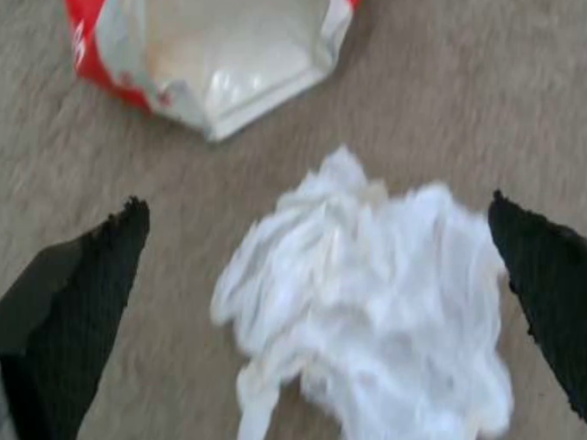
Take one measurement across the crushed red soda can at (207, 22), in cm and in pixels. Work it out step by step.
True size ≈ 13.2 cm
Endpoints: (70, 22), (349, 22)
Size in pixels = 349 - 70 = 279 px
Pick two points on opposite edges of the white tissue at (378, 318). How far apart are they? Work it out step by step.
True size ≈ 9.9 cm
Endpoints: (233, 327), (498, 311)
Size in pixels = sqrt((498 - 233)^2 + (327 - 311)^2) = 265 px
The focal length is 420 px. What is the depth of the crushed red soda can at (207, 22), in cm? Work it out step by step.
Depth = focal length * true size / size in pixels = 420 * 13.2 / 279 = 19.9 cm
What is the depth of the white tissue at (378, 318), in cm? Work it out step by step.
Depth = focal length * true size / size in pixels = 420 * 9.9 / 265 = 15.7 cm
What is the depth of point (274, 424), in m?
0.170
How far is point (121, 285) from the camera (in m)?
0.106
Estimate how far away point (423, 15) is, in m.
0.197
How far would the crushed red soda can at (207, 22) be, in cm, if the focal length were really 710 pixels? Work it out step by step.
Depth = focal length * true size / size in pixels = 710 * 13.2 / 279 = 33.6 cm
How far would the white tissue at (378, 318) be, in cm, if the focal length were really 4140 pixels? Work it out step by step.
Depth = focal length * true size / size in pixels = 4140 * 9.9 / 265 = 154.7 cm
